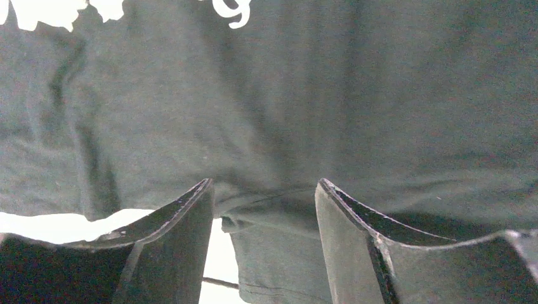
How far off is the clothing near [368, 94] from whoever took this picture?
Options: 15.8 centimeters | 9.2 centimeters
15.8 centimeters
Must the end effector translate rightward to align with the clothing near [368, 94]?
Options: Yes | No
Yes
